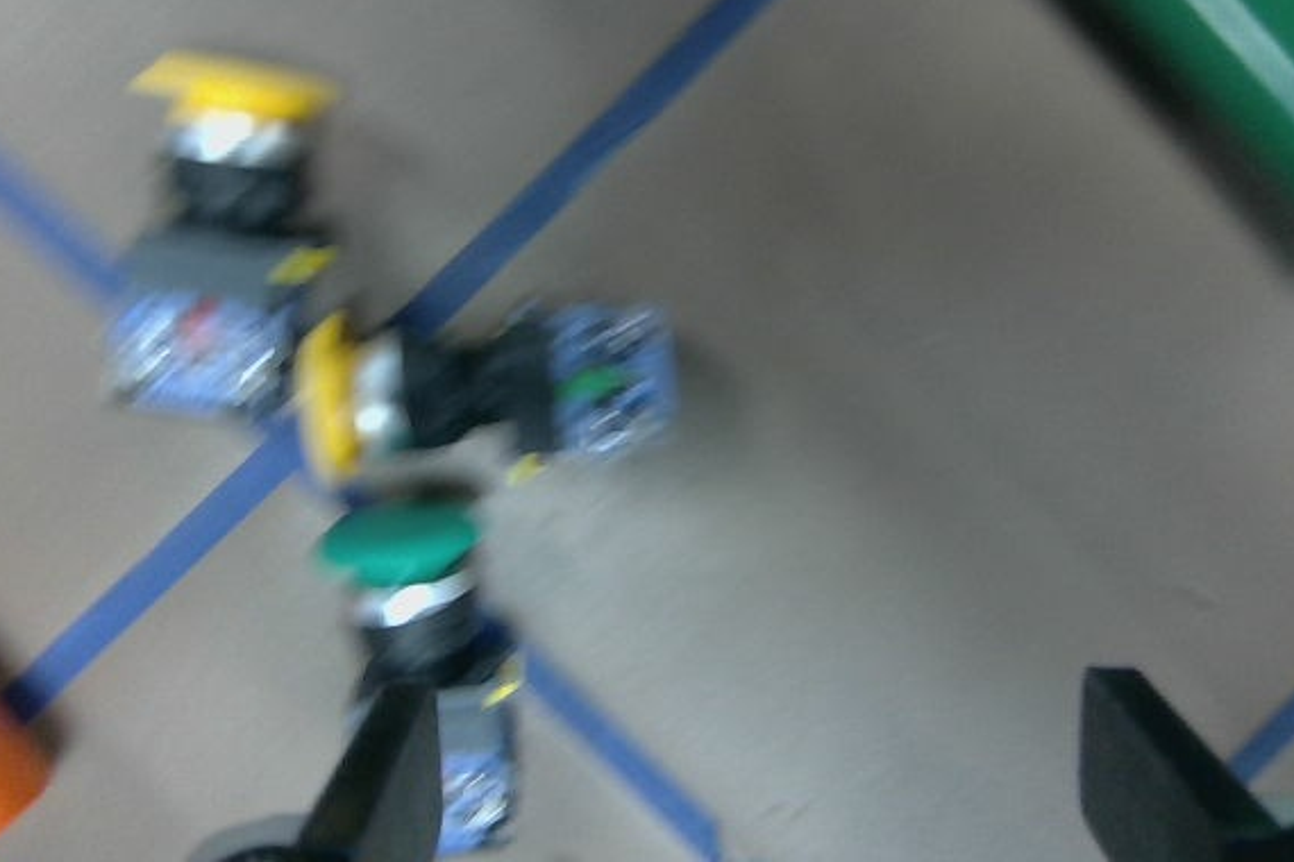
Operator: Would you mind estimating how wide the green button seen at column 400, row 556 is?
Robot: Roughly 0.021 m
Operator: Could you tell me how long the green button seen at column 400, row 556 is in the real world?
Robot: Roughly 0.039 m
